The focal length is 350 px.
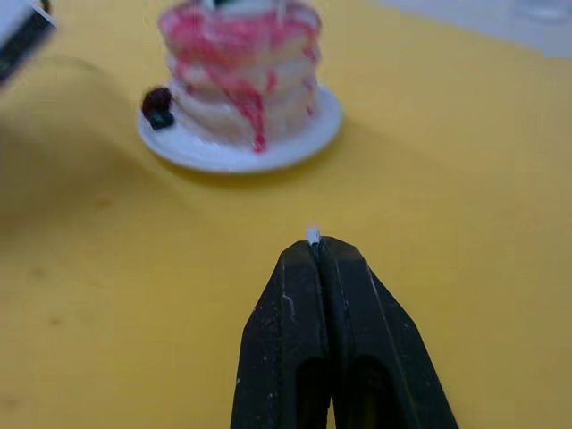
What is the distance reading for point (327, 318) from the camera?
0.227ft

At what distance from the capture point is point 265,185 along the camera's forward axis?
189 mm

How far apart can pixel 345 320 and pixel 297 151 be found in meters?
0.132

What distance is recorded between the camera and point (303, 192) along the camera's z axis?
186 millimetres

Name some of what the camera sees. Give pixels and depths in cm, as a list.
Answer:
- match [313,237]: 9.9 cm
- cake [239,67]: 16.0 cm

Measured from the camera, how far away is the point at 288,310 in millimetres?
65

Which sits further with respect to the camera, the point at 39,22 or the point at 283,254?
the point at 39,22

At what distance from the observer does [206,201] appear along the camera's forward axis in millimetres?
179

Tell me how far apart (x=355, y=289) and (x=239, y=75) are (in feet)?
0.415

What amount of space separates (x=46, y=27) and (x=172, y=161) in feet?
0.286

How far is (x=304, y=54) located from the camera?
0.167 m

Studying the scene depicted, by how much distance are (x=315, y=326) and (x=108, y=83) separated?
27.2cm

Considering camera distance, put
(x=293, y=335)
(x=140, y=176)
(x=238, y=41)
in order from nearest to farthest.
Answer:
1. (x=293, y=335)
2. (x=238, y=41)
3. (x=140, y=176)

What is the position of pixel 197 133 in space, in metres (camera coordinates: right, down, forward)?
(-0.048, -0.042, 0.191)

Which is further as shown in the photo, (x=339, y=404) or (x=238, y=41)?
(x=238, y=41)

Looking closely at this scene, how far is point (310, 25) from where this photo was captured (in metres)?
0.165

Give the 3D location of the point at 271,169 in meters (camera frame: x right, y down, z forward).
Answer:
(-0.007, -0.021, 0.180)

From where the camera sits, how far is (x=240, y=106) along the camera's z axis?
0.173 meters
